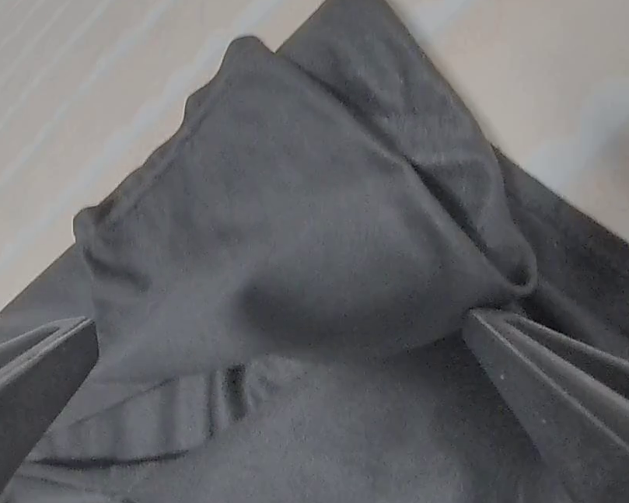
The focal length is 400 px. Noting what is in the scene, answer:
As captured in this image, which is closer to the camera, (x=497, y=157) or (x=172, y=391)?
(x=497, y=157)

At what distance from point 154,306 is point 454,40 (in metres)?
0.159

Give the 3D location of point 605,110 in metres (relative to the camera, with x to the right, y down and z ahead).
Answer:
(0.096, -0.039, 0.111)

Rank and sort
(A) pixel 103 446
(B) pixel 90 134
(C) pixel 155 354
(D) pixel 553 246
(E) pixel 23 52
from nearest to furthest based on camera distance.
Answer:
(D) pixel 553 246 < (C) pixel 155 354 < (A) pixel 103 446 < (B) pixel 90 134 < (E) pixel 23 52

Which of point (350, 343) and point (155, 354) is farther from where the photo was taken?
point (155, 354)

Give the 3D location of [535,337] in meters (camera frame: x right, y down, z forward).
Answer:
(0.048, 0.021, 0.086)

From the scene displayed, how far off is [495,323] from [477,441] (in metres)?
0.037

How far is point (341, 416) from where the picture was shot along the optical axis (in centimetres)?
12.5

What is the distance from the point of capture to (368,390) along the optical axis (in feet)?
0.402

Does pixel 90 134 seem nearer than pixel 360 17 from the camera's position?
No

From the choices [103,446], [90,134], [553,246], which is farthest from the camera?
[90,134]

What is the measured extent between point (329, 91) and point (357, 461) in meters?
0.119

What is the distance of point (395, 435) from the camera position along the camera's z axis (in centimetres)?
11.7

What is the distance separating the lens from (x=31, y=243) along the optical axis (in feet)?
0.819

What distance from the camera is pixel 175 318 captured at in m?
0.152

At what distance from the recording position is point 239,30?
18.6 centimetres

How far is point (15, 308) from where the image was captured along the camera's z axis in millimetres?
205

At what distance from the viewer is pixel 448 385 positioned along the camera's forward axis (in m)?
0.114

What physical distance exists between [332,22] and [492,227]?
93 mm

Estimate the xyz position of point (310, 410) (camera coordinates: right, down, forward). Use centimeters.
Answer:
(-0.1, 5.0, 12.9)

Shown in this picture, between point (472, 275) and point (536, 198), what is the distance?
0.123ft

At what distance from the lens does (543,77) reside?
12.1cm

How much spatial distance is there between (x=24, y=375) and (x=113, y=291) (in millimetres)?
116
